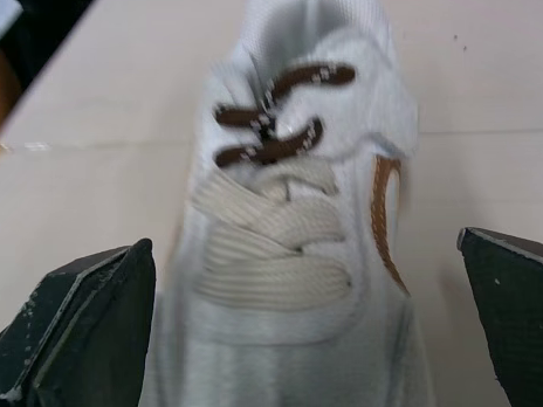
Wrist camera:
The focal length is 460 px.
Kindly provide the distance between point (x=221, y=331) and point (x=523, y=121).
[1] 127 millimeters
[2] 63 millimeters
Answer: 1
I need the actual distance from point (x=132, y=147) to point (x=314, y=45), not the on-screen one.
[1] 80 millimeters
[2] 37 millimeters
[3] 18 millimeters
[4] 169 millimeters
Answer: 1
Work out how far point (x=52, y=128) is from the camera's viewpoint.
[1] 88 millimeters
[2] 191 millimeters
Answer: 2
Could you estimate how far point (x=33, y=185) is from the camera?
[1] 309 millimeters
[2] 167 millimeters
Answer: 2
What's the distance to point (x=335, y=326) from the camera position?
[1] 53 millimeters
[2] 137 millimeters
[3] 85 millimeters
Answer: 3
